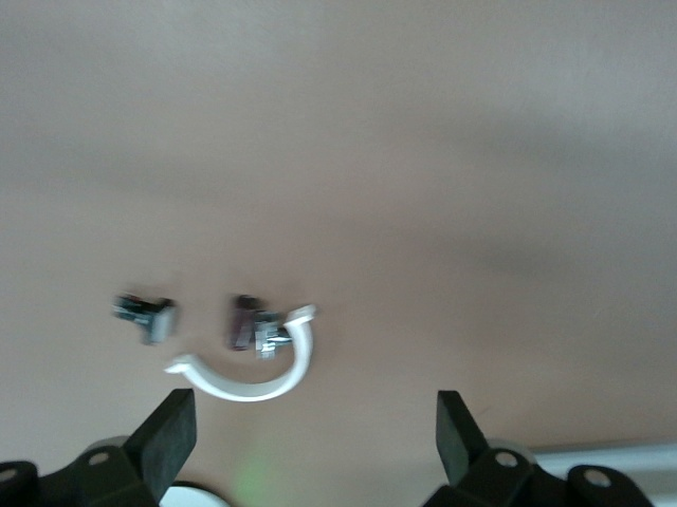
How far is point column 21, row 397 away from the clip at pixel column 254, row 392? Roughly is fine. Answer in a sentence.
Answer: A straight line from point column 21, row 397 to the clip at pixel column 254, row 392 would be 0.33 metres long.
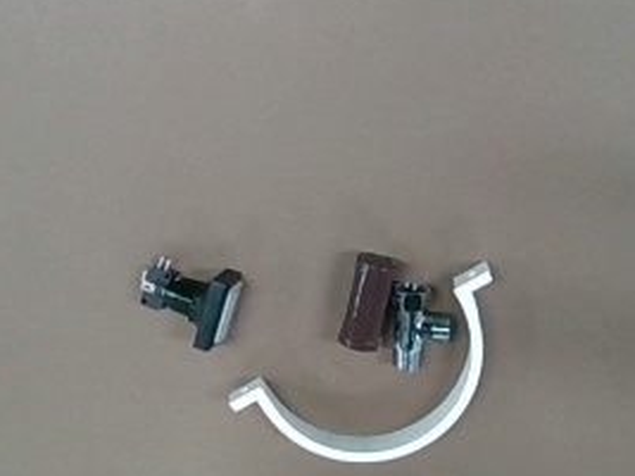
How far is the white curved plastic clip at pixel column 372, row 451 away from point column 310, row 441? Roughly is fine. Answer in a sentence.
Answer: A straight line from the white curved plastic clip at pixel column 372, row 451 to point column 310, row 441 would be 0.04 metres long.
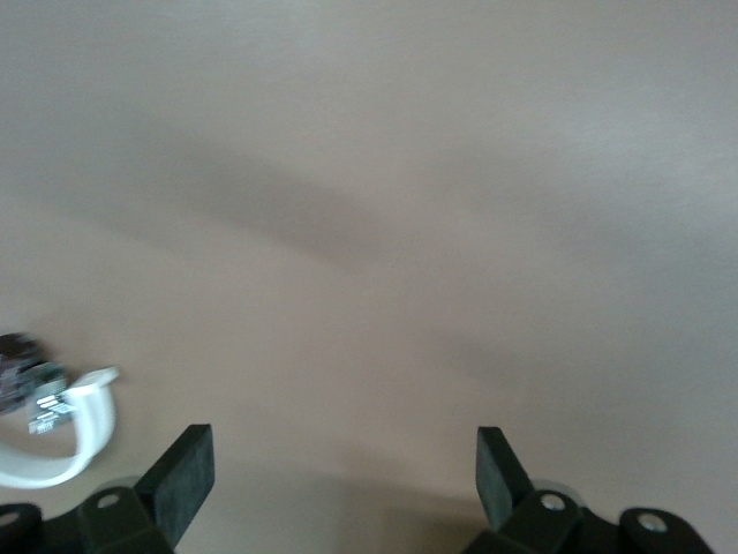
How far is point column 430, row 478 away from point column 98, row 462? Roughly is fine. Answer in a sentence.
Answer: A straight line from point column 430, row 478 to point column 98, row 462 would be 0.29 metres long.
